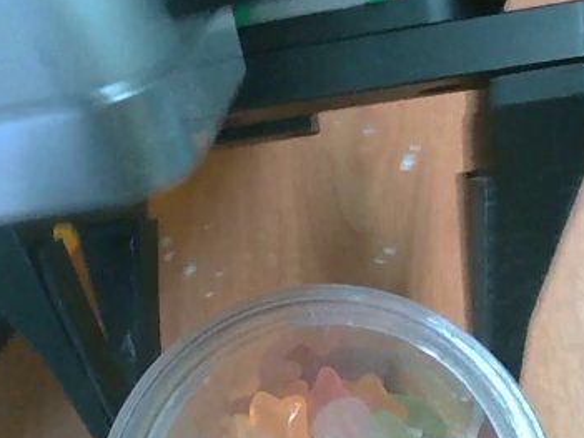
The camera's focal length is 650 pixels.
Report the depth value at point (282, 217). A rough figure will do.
It's about 9 inches away.

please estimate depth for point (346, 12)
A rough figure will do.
That's 4 inches.

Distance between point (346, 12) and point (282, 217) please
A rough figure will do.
My estimate is 5 inches.

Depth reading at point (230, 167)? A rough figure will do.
Looks like 10 inches.

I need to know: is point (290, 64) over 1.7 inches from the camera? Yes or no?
yes

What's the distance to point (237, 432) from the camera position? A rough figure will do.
Maybe 4 inches.

